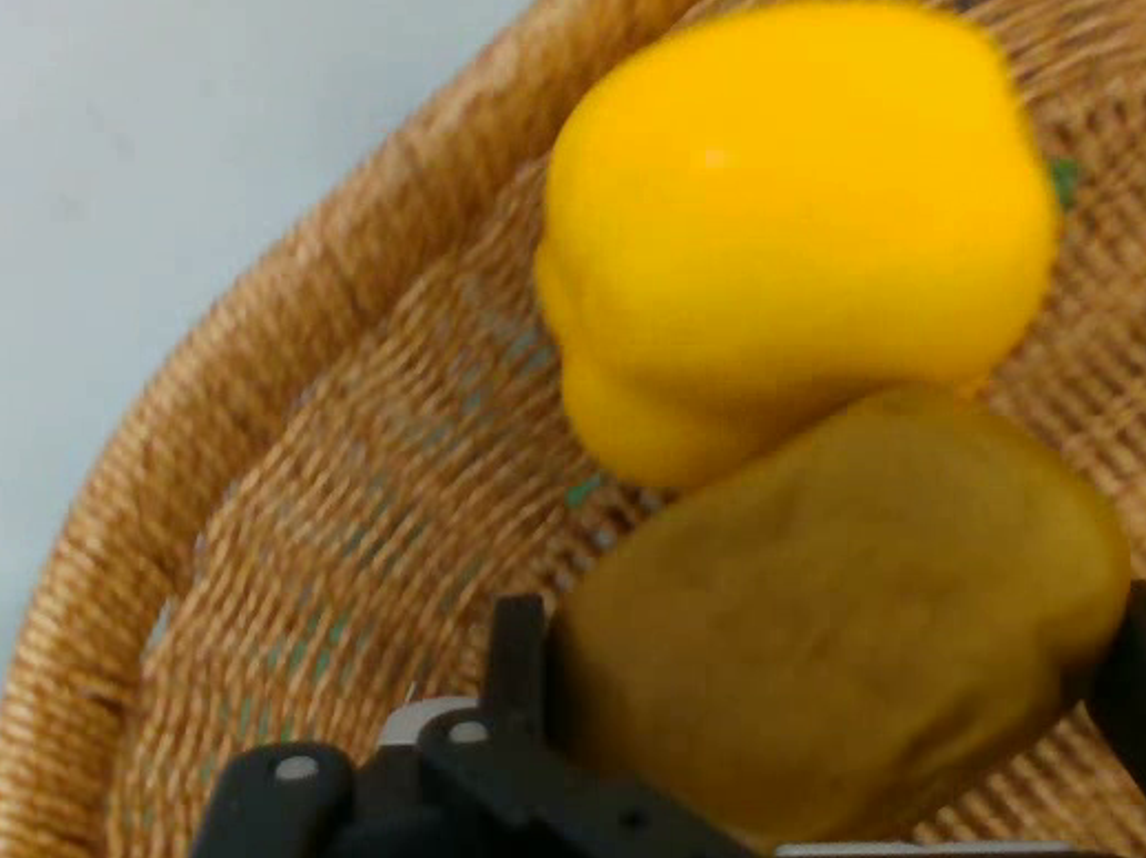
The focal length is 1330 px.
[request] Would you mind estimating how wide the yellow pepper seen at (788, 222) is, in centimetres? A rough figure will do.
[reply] about 7 centimetres
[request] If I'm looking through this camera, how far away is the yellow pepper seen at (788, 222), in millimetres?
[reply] about 176 millimetres
